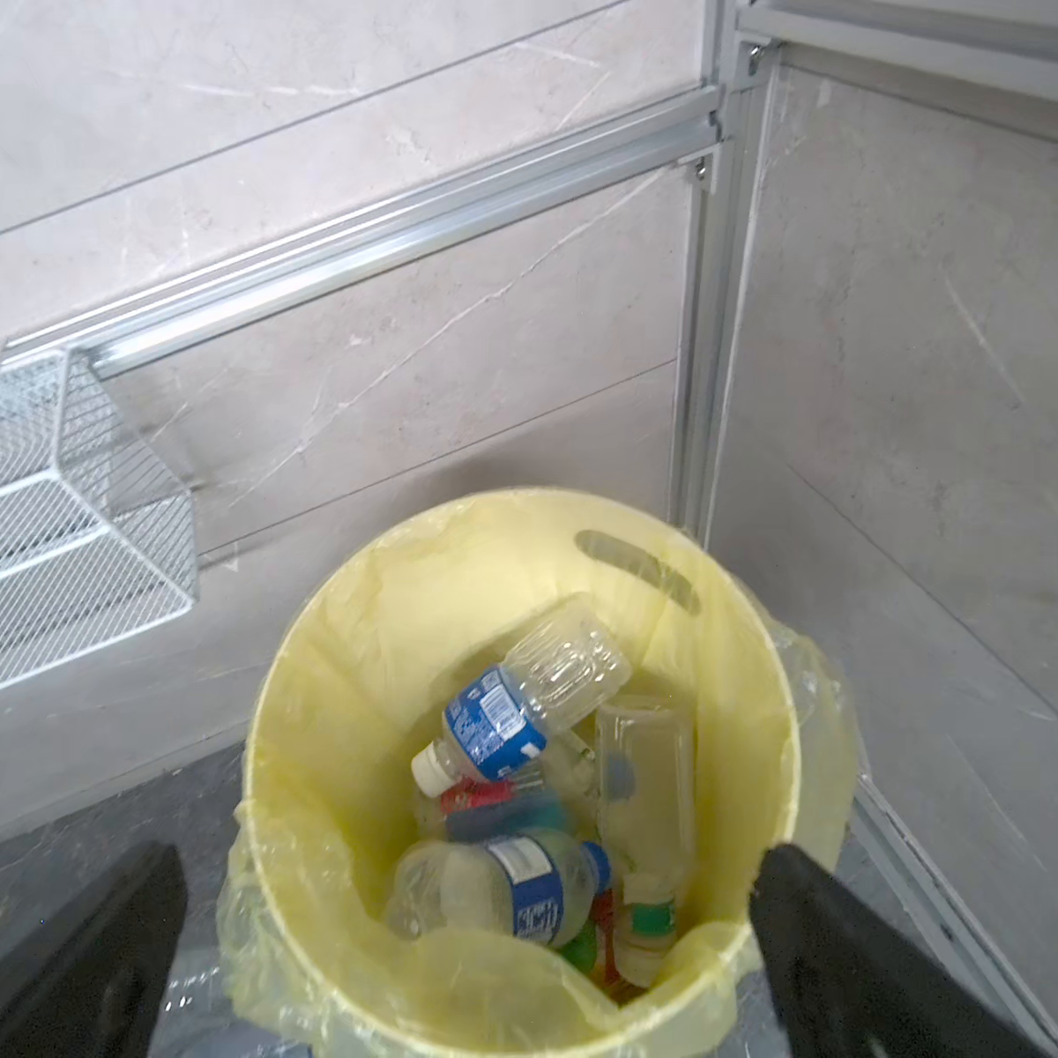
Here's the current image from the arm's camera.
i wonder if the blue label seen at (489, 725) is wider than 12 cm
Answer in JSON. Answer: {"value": false}
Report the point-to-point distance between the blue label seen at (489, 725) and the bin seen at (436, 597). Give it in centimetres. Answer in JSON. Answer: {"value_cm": 8.7}
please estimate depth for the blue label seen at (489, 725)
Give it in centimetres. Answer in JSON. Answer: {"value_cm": 38.9}
